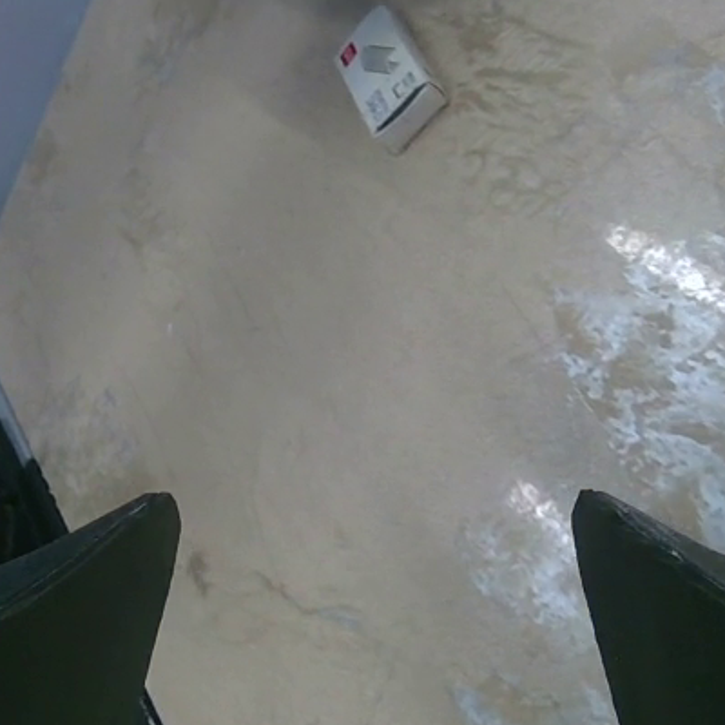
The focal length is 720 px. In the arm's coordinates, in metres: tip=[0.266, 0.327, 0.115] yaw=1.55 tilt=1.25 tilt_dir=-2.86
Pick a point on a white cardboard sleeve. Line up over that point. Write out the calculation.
White cardboard sleeve: pixel (397, 95)
Going straight down, the gripper lands at: (584, 542)
Gap right in the image: about -0.052 m
Gap up in the image: about 0.175 m
Image right, in the arm's axes = (cos(yaw), sin(yaw)) = (cos(1.55), sin(1.55)) = (0.021, 1.000)
Image up, in the arm's axes = (-sin(yaw), cos(yaw)) = (-1.000, 0.021)
Move = gap right * image right + gap up * image up = -0.052 * (0.021, 1.000) + 0.175 * (-1.000, 0.021) = (-0.176, -0.048) m
Target = tip + move = (0.266, 0.327) + (-0.176, -0.048) = (0.090, 0.279) m
Distance to move = sqrt((-0.176)^2 + (-0.048)^2) = 0.182 m
Lined up before the move (within 0.02 m)? 0.182 >= 0.02, so no
